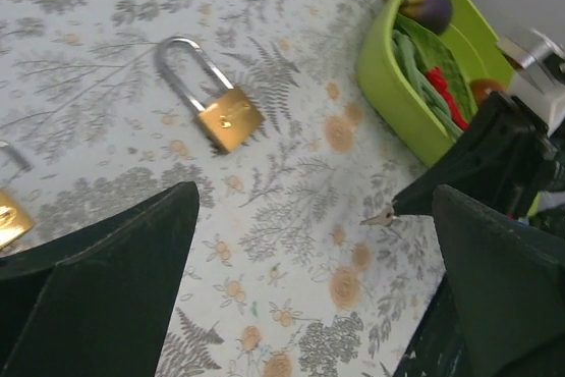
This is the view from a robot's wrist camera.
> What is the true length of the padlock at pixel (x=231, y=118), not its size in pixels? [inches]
About 4.5 in.
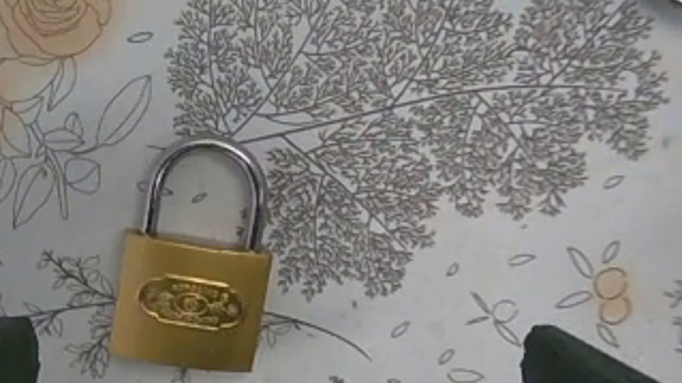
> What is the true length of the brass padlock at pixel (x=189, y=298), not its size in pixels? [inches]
About 2.3 in.
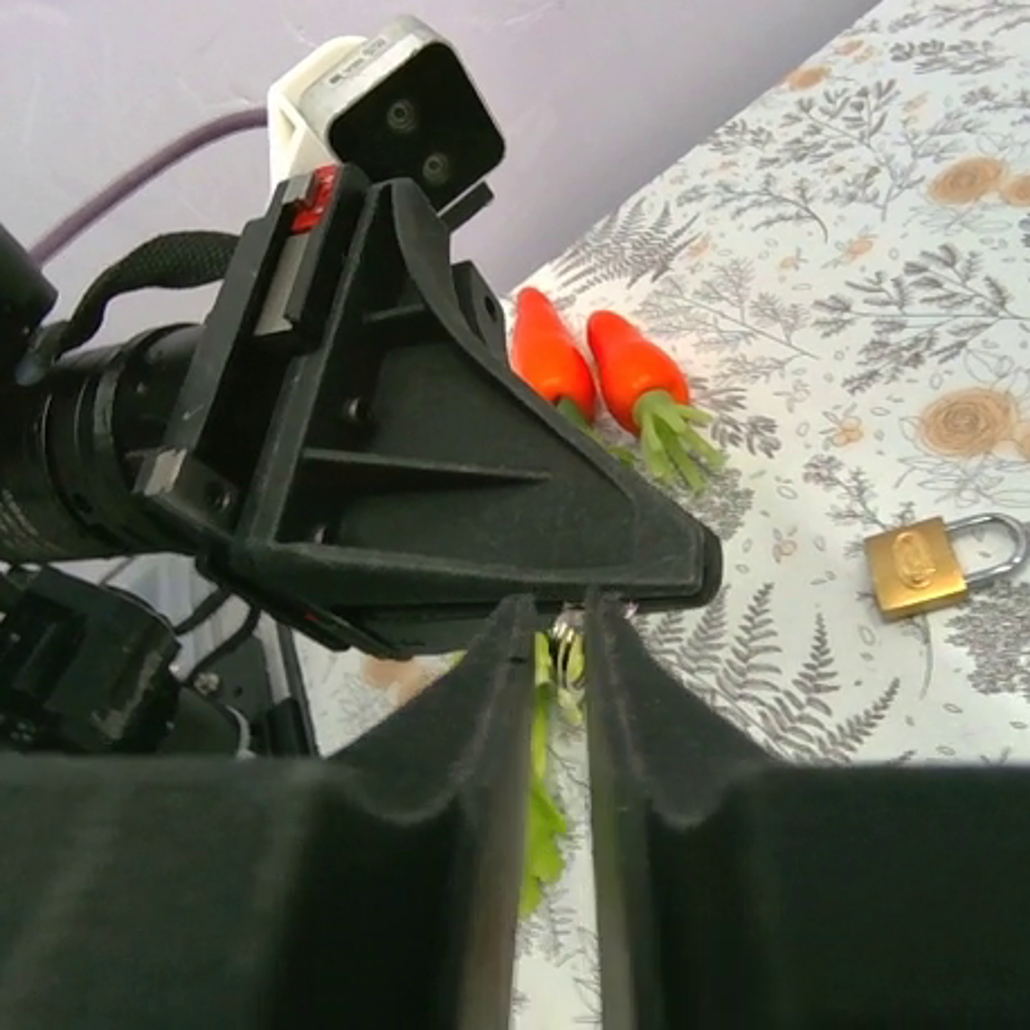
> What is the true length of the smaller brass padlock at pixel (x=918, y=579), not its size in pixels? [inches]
About 2.2 in.
